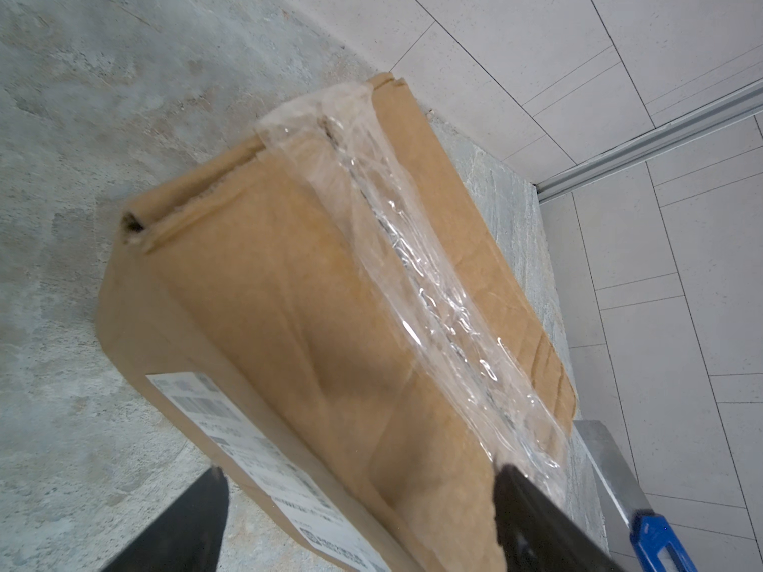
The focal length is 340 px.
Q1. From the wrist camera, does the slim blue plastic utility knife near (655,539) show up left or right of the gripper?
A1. Right.

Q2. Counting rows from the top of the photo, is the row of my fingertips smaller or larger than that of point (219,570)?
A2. Smaller.

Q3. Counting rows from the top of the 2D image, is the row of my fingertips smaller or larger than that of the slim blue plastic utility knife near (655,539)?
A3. Smaller.

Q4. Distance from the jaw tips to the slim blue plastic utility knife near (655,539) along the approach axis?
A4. About 35 millimeters.

